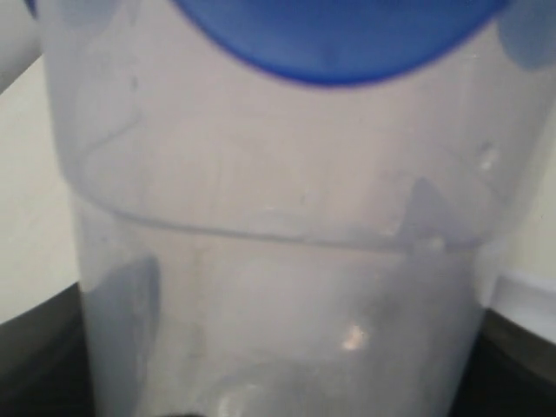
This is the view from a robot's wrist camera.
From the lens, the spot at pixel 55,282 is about 12 in away.
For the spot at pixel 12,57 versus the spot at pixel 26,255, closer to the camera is the spot at pixel 26,255.
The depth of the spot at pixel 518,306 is 9 in.
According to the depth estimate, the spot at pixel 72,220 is 13 in from the camera.
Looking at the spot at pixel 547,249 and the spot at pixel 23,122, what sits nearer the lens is the spot at pixel 547,249.
